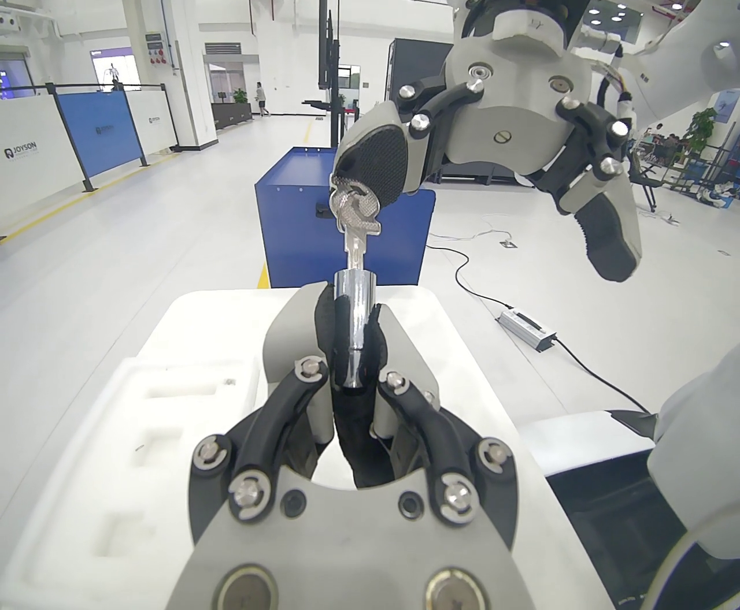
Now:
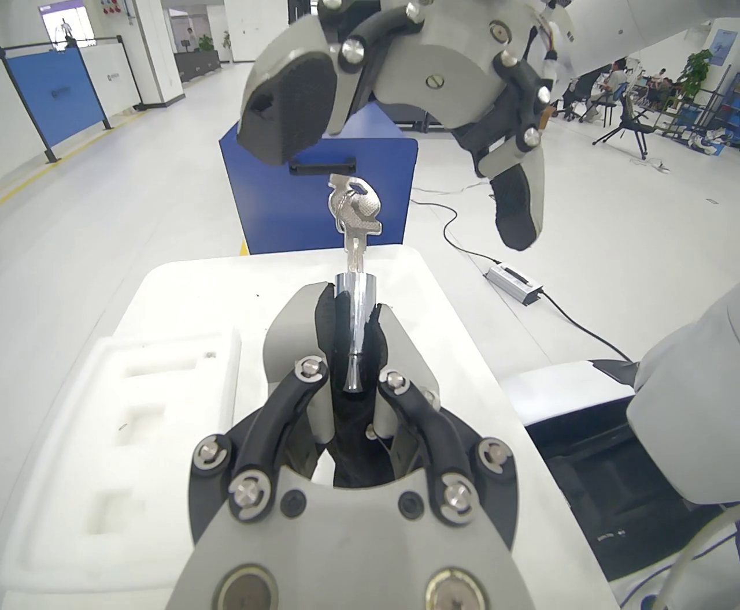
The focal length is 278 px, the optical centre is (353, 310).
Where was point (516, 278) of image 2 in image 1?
[529, 323]
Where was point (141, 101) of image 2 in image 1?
[177, 144]
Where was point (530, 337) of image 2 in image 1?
[544, 384]
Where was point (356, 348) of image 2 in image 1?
moved
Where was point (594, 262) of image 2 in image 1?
[607, 311]
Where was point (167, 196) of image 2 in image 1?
[194, 230]
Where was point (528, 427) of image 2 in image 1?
[548, 478]
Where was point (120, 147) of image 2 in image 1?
[154, 182]
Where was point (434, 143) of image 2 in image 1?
[448, 193]
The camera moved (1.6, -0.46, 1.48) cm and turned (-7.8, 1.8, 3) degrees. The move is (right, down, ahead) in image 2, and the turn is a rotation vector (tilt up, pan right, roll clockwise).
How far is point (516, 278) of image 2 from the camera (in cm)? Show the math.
Match in image 1: (529, 323)
Lens distortion: small
With the camera's turn undone = (529, 323) rotated by (7.8, -1.8, -3) degrees = (517, 276)
Disparity in y = 276 - 278 = -2 px, too small to triangulate
Depth ~ 146.4 cm
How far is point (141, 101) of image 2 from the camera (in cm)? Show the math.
Match in image 1: (177, 144)
Lens distortion: too large to triangulate
Depth ~ 446.9 cm
